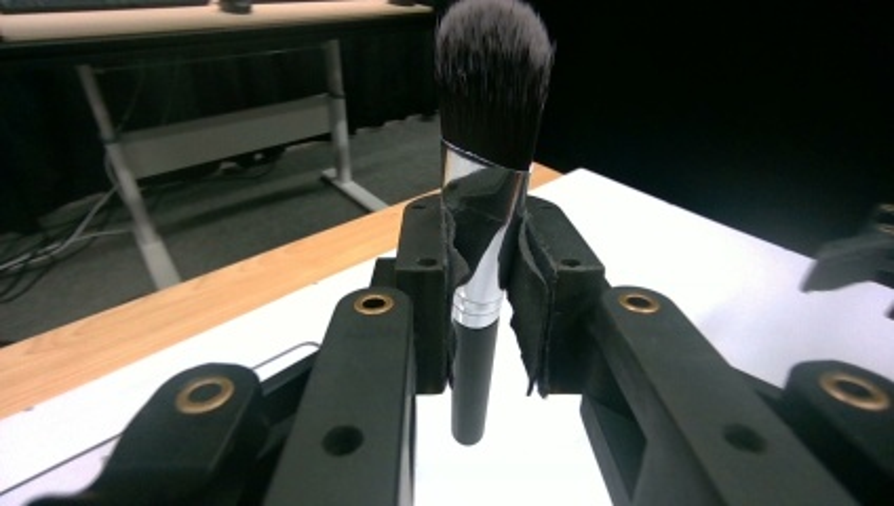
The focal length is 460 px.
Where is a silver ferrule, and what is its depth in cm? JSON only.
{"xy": [481, 186], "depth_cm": 8.8}
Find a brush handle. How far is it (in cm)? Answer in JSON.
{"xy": [475, 340], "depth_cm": 11.0}
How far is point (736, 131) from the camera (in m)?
0.846
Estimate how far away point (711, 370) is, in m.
0.060
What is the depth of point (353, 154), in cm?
235.9
